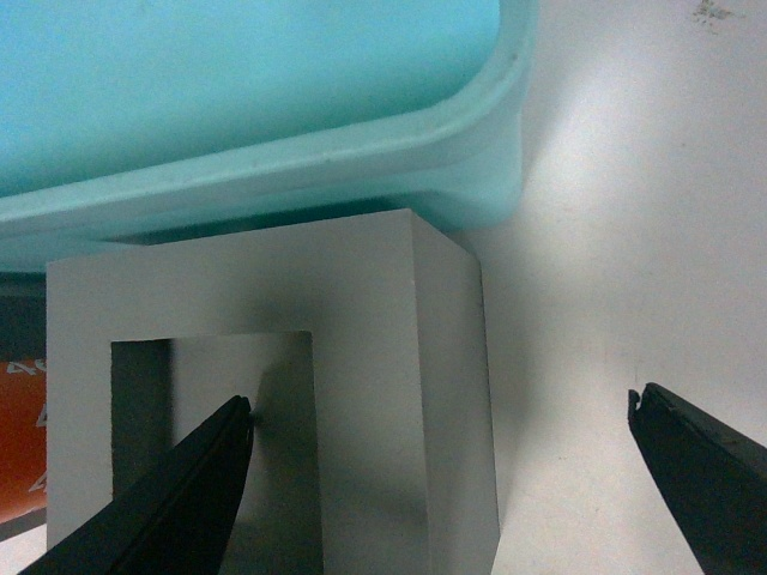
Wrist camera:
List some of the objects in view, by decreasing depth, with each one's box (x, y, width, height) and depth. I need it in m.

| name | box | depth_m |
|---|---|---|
| light blue plastic tray | [0, 0, 537, 272] | 0.211 |
| orange measuring object | [0, 359, 47, 164] | 0.130 |
| gray square block | [48, 210, 451, 365] | 0.084 |

